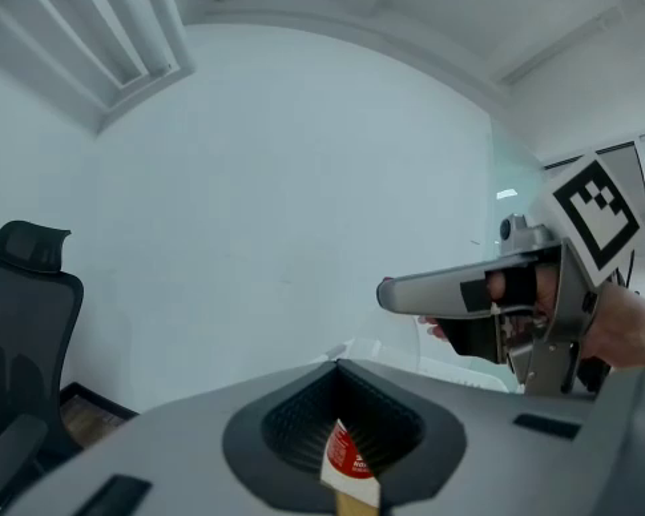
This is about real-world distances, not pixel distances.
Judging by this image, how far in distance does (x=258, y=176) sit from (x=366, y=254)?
615 millimetres

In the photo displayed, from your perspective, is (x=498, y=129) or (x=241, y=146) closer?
(x=241, y=146)

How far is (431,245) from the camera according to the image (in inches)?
39.54

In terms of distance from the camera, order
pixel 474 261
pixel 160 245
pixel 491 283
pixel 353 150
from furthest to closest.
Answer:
pixel 474 261
pixel 353 150
pixel 160 245
pixel 491 283

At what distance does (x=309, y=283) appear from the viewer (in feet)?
2.933

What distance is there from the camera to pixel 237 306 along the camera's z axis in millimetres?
843

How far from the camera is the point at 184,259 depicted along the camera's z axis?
2.638 feet

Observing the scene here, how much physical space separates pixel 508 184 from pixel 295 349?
1737 mm

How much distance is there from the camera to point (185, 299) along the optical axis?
0.804m

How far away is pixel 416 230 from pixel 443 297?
3.252 feet

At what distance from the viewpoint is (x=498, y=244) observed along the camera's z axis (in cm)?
109.6

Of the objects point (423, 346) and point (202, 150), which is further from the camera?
point (423, 346)

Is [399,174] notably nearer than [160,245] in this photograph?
No

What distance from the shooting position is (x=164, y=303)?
0.786 m

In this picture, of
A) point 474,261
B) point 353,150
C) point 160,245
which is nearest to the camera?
point 160,245

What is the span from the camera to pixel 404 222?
0.976 m

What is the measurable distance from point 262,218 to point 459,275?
0.851 m

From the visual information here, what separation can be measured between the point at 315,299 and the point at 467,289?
0.826 m

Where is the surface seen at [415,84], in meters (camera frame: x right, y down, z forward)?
(0.590, -1.150, 1.001)

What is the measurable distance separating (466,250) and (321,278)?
896mm

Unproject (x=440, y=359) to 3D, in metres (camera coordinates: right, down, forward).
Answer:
(0.713, 0.622, 1.026)

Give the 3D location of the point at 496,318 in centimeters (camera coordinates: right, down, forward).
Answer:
(14.2, 5.0, 12.7)

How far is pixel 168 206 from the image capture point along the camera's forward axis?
78.8 centimetres
